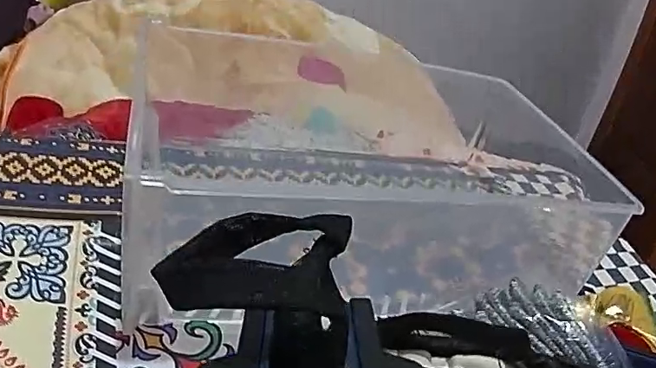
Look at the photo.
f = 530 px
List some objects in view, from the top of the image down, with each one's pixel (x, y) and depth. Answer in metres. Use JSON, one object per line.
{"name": "red cloth", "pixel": [26, 112], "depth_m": 0.572}
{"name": "red cloth", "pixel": [110, 119], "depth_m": 0.476}
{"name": "clear plastic box", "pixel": [454, 186], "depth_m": 0.370}

